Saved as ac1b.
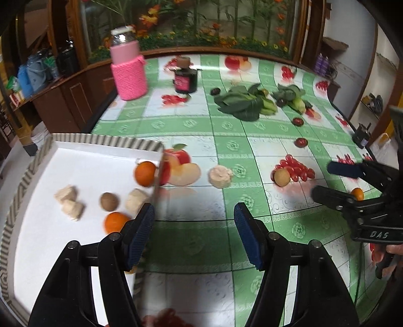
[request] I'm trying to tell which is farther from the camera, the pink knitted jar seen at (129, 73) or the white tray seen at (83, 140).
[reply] the pink knitted jar
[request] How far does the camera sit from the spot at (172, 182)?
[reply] 197 millimeters
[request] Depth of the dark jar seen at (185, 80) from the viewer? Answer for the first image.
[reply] 321 millimeters
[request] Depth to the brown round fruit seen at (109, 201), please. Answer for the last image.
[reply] 153 millimeters
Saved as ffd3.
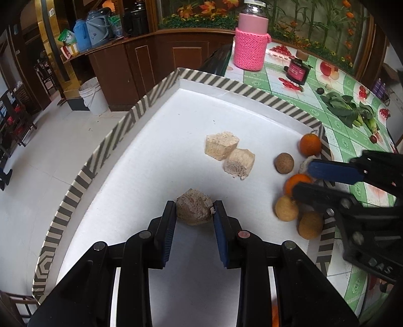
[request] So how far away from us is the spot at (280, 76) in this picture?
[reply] 304 millimeters
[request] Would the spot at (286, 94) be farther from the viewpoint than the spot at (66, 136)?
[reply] no
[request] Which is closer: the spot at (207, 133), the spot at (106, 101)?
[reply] the spot at (207, 133)
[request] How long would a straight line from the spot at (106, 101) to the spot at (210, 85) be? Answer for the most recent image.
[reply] 1611 millimeters
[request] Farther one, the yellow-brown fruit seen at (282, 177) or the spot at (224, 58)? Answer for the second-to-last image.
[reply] the spot at (224, 58)
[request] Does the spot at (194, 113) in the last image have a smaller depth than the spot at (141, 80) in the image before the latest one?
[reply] yes
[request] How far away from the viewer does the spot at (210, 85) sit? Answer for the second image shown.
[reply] 193 millimeters
